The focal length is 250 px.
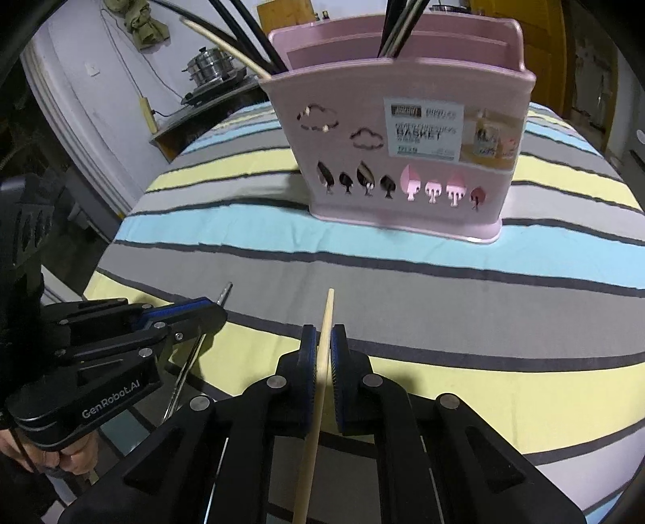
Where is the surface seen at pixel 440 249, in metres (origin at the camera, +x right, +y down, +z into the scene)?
(0.074, -0.013, 0.141)

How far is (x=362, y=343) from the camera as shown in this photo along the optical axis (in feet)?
0.408

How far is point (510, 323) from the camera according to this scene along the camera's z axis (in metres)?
0.104

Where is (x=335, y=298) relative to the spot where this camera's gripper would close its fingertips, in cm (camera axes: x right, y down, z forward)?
(0.7, -2.0, 1.3)

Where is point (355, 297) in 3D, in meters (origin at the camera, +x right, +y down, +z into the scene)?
(0.020, 0.015, 0.140)

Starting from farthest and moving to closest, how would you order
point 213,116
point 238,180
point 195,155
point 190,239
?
1. point 213,116
2. point 195,155
3. point 238,180
4. point 190,239

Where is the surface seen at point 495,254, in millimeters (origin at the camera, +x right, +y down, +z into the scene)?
(109, -10, 127)

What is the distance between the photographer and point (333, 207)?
17.4 cm

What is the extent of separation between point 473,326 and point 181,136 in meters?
1.592

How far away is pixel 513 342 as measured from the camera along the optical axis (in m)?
0.098

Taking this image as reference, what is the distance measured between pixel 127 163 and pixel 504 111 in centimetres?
138.1

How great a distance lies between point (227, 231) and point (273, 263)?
2.60 inches

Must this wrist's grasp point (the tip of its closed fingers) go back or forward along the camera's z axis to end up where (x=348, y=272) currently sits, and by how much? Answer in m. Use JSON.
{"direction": "forward", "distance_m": 0.021}

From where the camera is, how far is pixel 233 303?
161 mm

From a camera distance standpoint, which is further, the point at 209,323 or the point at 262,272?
the point at 262,272

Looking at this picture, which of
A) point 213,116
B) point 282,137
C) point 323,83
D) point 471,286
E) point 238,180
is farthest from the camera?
point 213,116

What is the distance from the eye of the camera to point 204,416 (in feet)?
0.196

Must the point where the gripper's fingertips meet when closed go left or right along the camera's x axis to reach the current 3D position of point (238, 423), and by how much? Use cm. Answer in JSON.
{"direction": "left", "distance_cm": 2.5}

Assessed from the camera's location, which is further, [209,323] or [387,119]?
[209,323]

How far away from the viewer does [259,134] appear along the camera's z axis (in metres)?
0.313

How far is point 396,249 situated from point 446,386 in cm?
8.7

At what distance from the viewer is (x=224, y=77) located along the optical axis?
0.868 m

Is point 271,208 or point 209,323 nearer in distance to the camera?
point 209,323

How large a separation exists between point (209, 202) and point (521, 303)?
0.285 meters

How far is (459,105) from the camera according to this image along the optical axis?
0.079 metres

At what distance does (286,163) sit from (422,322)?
0.672ft

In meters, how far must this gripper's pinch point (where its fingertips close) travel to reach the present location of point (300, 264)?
0.055
